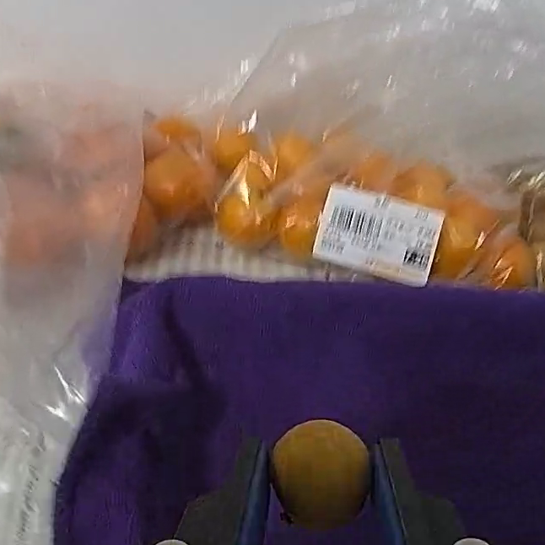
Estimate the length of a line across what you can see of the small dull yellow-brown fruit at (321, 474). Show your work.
Actual span ~ 2.6 cm
Endpoints: (321, 419), (321, 530)
Span in pixels = 530 - 419 = 111 px
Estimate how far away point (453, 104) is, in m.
0.260
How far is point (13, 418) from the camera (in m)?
0.168
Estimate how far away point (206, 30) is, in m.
0.265
